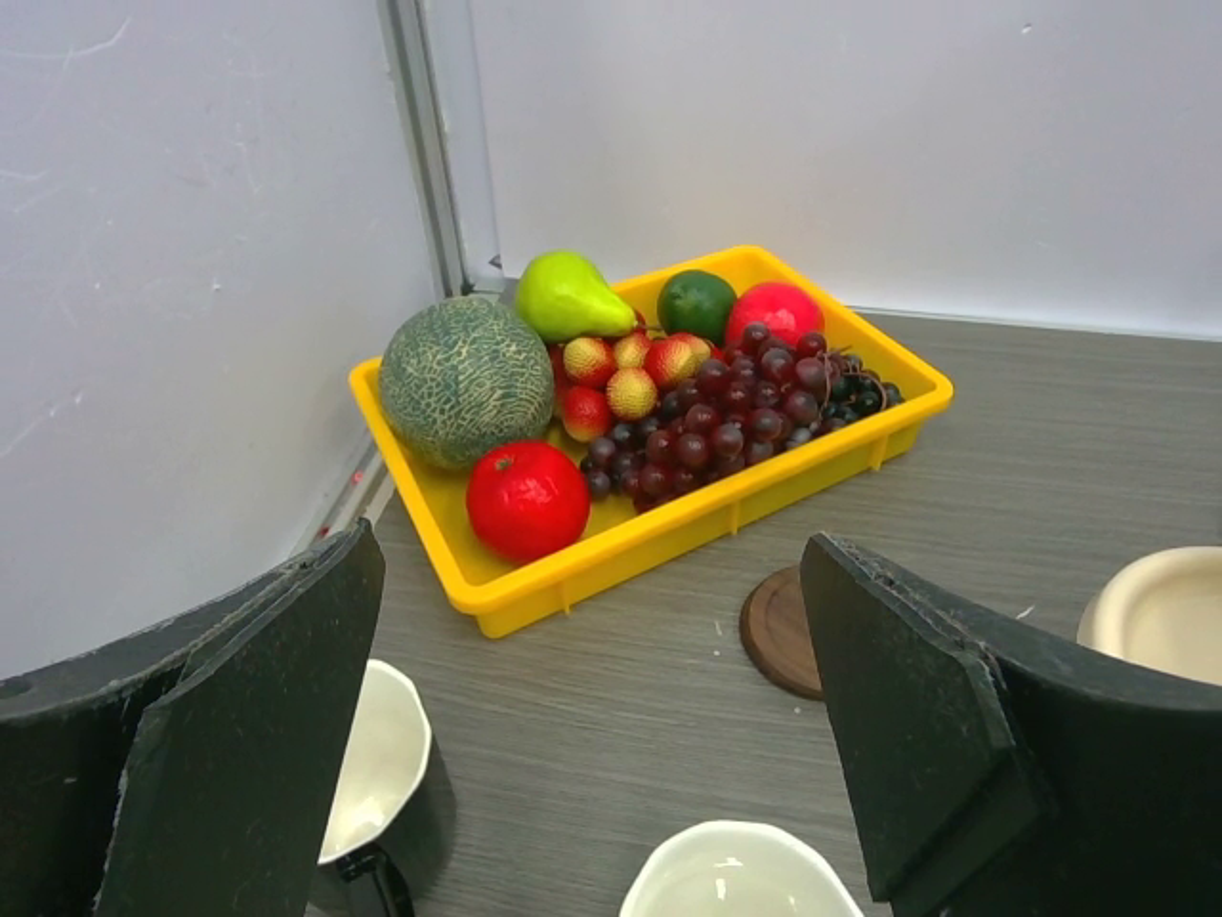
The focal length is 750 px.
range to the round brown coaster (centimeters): 43.6
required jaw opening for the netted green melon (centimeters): 11.1
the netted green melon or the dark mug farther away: netted green melon
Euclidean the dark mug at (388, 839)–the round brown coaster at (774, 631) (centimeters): 24.1
